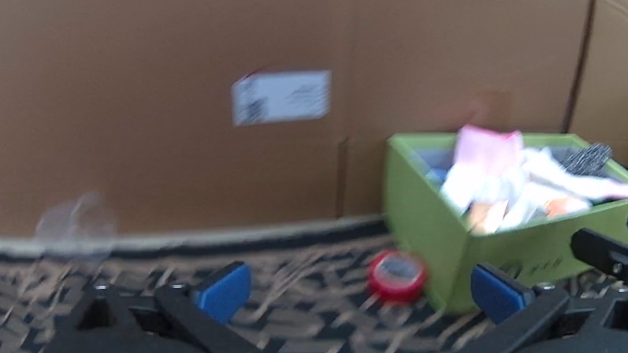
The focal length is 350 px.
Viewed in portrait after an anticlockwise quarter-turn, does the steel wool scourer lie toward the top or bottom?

Top.

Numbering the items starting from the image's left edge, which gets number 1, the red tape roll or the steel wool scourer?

The red tape roll.

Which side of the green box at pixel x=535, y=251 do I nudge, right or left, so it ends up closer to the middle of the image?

Right.

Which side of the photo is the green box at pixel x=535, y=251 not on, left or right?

Left.

